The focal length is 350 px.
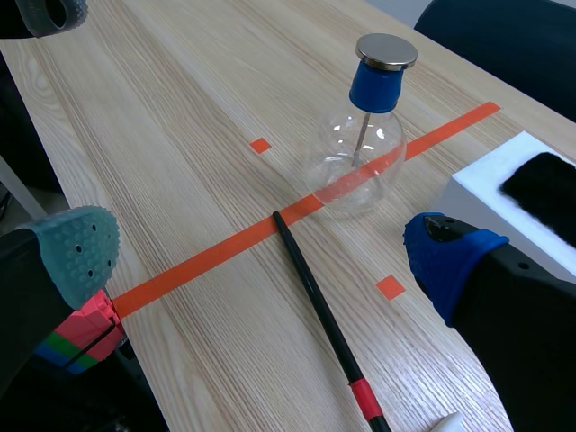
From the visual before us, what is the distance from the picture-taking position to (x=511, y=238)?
0.900 ft

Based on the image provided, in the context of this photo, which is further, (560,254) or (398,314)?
(398,314)

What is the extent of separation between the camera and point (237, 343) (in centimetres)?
28.0

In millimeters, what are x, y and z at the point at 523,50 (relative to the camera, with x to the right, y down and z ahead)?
(360, -256, 544)

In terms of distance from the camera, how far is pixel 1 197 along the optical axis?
3.544 ft

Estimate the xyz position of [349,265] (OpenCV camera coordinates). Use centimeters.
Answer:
(5.2, 4.8, 32.8)

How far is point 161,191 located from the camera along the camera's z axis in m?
0.366

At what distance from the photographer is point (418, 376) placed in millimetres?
273

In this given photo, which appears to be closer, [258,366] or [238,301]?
[258,366]

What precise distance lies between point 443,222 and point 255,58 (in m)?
0.496

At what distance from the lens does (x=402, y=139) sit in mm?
316

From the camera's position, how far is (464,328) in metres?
0.090

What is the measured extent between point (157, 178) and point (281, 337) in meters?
0.213

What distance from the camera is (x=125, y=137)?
0.409 metres

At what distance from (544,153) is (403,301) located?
0.183m

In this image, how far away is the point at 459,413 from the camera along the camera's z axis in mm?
255

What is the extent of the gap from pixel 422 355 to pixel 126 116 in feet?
1.366

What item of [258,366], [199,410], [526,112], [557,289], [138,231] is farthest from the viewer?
[526,112]

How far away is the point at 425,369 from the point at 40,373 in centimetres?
29.5

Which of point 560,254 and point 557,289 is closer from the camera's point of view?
point 557,289

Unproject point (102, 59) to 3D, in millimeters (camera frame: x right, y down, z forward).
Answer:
(-275, -222, 500)

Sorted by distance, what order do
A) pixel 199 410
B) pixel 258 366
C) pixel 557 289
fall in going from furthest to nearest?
pixel 258 366, pixel 199 410, pixel 557 289

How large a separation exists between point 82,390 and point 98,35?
50.5 cm
